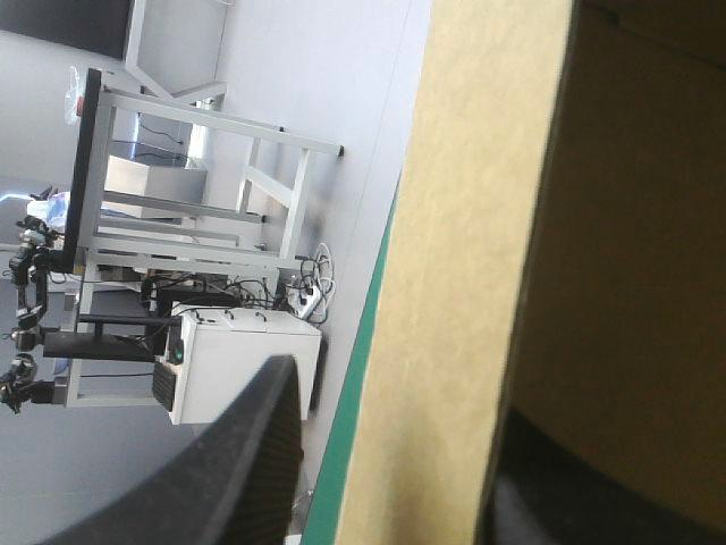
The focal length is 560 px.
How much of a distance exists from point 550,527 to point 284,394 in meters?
0.05

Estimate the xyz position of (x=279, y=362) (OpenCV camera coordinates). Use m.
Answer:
(-0.016, 0.023, 0.111)

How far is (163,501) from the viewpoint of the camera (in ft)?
0.23

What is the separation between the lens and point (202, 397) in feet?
7.93

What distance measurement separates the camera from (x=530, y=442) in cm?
8.1

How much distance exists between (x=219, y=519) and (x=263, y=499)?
0.02 meters

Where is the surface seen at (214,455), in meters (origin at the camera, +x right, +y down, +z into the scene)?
(-0.020, 0.030, 0.080)

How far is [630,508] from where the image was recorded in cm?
6.4

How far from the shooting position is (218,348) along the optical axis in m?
2.42

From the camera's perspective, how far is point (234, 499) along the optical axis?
0.224 feet

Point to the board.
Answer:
(488, 227)

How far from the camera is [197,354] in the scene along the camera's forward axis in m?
2.40

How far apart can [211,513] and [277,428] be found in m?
0.03

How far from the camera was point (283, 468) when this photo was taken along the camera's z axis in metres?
0.10
